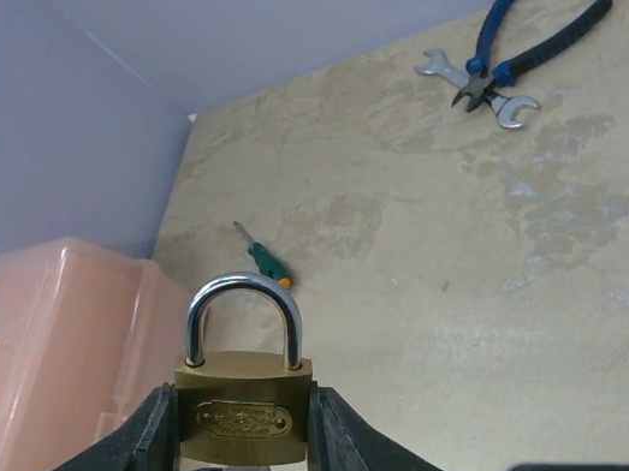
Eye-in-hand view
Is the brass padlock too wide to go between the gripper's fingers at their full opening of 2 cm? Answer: yes
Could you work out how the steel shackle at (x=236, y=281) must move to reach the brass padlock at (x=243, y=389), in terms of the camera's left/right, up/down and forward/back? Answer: right by 0.2 cm, down by 2.8 cm, forward by 0.4 cm
